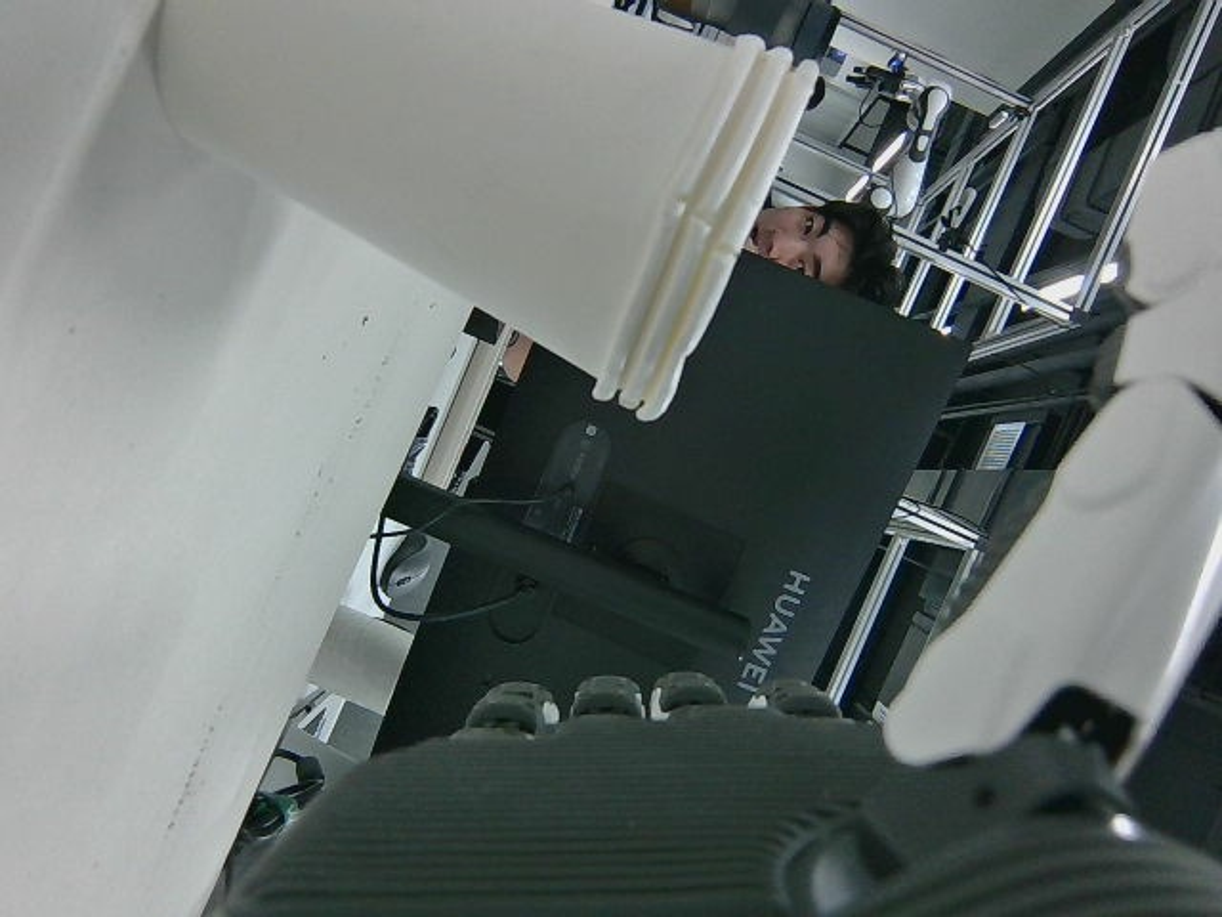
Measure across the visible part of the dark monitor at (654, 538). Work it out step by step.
Physical span ≈ 31.2 cm
Endpoints: (488, 460), (837, 625)
Span in the image = √((837 - 488)² + (625 - 460)²) = 386 px
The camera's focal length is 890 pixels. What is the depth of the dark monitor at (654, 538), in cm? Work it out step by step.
Depth = focal length × physical span / span in the image = 890 × 31.2 / 386 = 71.9 cm
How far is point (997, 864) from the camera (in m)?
0.082
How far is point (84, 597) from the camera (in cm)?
23.8
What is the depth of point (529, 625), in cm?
73.5
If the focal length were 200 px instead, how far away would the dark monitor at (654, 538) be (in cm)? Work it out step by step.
Depth = focal length × physical span / span in the image = 200 × 31.2 / 386 = 16.2 cm
